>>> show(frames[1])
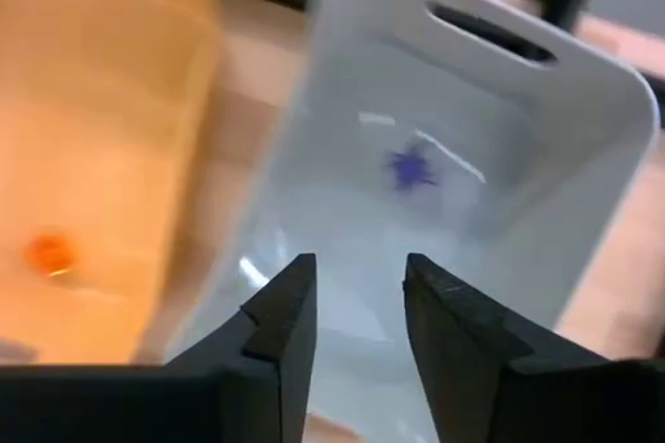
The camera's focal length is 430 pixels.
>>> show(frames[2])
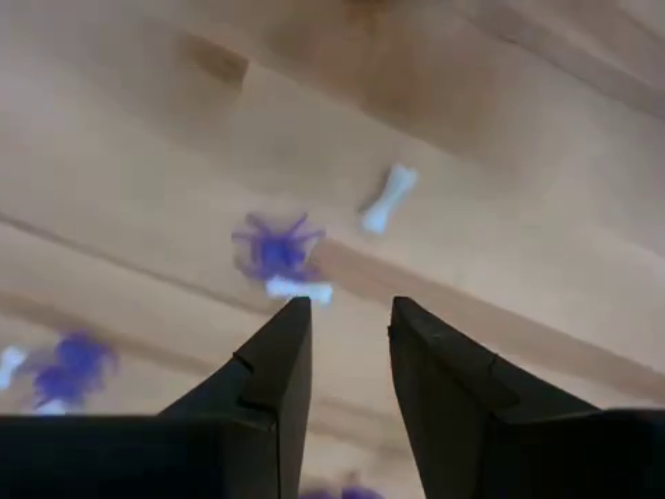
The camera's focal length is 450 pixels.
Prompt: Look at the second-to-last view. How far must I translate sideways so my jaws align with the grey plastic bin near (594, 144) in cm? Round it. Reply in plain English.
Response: The left-right offset of the grey plastic bin near (594, 144) with respect to the end effector is 11cm to the right.

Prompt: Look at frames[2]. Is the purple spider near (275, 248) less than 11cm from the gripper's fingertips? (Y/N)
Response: Y

